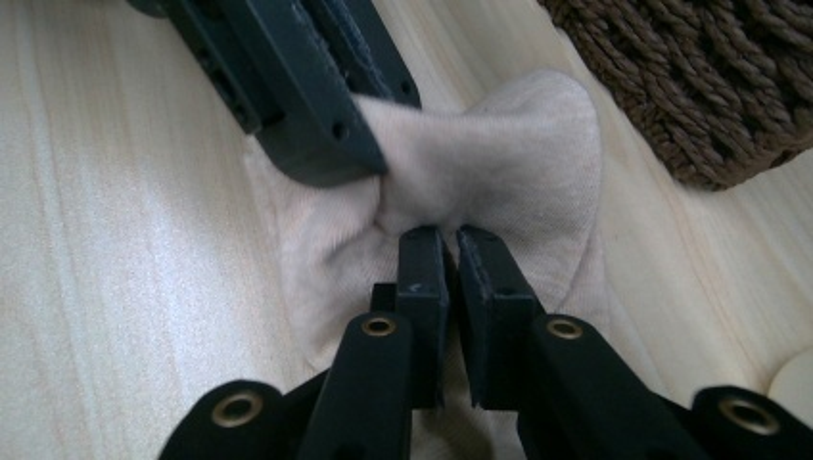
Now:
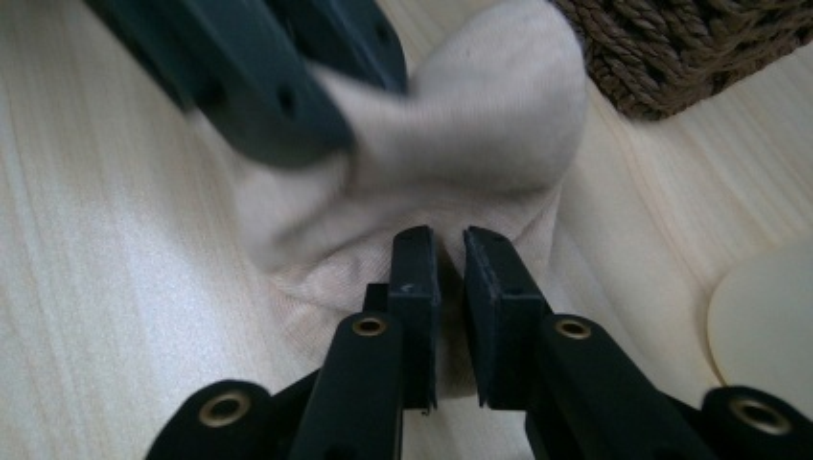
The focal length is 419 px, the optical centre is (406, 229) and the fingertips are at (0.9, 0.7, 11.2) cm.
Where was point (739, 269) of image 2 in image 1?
[796, 356]
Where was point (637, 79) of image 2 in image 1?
[700, 151]
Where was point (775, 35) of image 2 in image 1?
out of view
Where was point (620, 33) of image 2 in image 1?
[687, 104]
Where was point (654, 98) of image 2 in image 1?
[717, 172]
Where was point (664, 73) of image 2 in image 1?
[732, 150]
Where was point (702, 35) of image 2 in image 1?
[784, 121]
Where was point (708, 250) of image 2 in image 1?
[763, 331]
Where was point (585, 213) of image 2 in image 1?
[639, 284]
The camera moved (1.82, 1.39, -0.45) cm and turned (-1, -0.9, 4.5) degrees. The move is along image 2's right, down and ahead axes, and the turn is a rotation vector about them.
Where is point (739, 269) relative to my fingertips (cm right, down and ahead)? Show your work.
Same point in image 1: (796, 356)
Lens distortion: small
Corrected for the turn = (796, 356) rotated by (1, 0.9, -4.5) degrees = (815, 318)
Parallax in x = 815 - 739 = 76 px
Pixels from centre = 815 - 406 = 409 px
Depth = (focal length × move right - pixels from centre × move ahead) / parallax = (419 × 1.82 - 409 × (-0.45)) / 76 = (762.58 - (-184.05)) / 76 = 946.63 / 76 = 12.5 cm
Right of the camera ≈ 10.1 cm
Down from the camera ≈ 1.2 cm
From the fingertips = (right, down, depth) - fingertips = (10.1, 1.2, 12.5) - (0.9, 0.7, 11.2) = (9.2, 0.5, 1.3) cm
Would closing now pinch that exact spot? no
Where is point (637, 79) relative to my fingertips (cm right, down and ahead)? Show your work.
Same point in image 1: (700, 151)
Lens distortion: small
Corrected for the turn = (700, 151) rotated by (1, 0.9, -4.5) degrees = (704, 119)
Parallax in x = 704 - 637 = 67 px
Pixels from centre = 704 - 406 = 298 px
Depth = (focal length × move right - pixels from centre × move ahead) / parallax = (419 × 1.82 - 298 × (-0.45)) / 67 = (762.58 - (-134.1)) / 67 = 896.68 / 67 = 13.4 cm
Right of the camera ≈ 7.5 cm
Down from the camera ≈ -4.9 cm
From the fingertips = (right, down, depth) - fingertips = (7.5, -4.9, 13.4) - (0.9, 0.7, 11.2) = (6.6, -5.6, 2.2) cm
Would closing now pinch that exact spot? no
